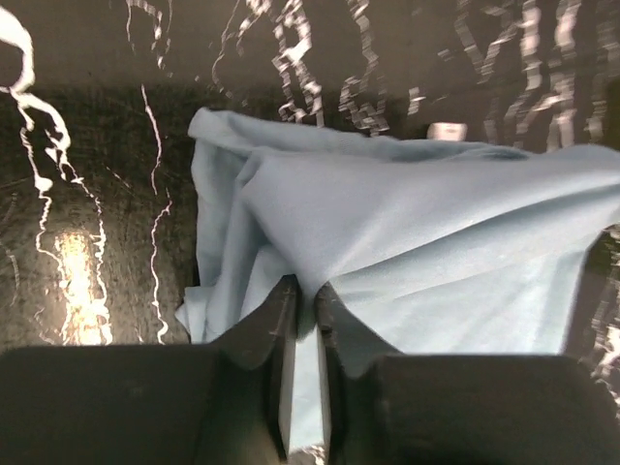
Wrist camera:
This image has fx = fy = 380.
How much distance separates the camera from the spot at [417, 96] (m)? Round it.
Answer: 0.24 meters.
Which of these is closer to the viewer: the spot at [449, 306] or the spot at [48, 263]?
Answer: The spot at [48, 263].
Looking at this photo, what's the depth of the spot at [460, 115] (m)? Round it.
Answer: 0.25 meters.
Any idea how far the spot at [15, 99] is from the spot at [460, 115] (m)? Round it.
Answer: 0.25 meters.
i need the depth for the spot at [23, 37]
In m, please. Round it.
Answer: 0.17 meters.
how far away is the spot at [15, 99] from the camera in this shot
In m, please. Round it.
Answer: 0.17 meters.
